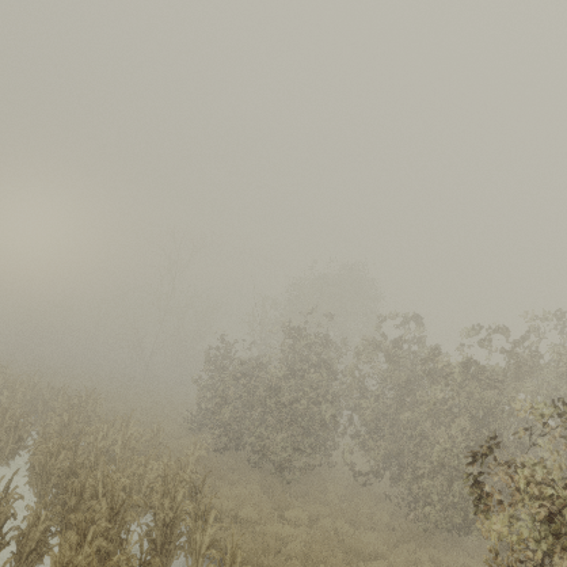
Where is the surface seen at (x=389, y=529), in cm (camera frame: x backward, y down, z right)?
(-1460, 763, 337)

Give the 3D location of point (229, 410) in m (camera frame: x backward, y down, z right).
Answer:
(-19.06, 5.23, -2.20)

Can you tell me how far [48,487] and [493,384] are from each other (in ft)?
42.0

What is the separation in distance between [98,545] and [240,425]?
34.4 feet

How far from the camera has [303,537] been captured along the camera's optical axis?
39.7 feet

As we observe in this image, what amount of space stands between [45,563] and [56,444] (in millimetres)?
3308

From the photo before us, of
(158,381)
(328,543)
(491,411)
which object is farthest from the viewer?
(158,381)

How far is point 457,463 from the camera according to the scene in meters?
12.3

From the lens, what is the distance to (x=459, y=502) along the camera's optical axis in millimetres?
12973

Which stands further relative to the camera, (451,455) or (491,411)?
(491,411)

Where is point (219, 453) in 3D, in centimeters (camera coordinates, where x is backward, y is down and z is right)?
(-1851, 674, -255)

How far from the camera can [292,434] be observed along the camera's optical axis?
17.8m

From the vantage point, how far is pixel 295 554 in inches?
436

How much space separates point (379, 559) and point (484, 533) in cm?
763

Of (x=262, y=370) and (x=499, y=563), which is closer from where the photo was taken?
(x=499, y=563)

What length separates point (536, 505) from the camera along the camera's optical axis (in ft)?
17.5

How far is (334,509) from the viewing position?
13935mm

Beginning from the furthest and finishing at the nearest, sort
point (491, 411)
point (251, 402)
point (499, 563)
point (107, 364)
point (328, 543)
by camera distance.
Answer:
1. point (107, 364)
2. point (251, 402)
3. point (491, 411)
4. point (328, 543)
5. point (499, 563)

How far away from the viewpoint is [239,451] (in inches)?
804

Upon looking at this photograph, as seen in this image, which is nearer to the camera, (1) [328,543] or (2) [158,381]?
(1) [328,543]

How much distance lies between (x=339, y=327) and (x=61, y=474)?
1240 inches

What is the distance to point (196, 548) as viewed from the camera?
9.18 m

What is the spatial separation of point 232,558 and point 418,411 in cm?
922
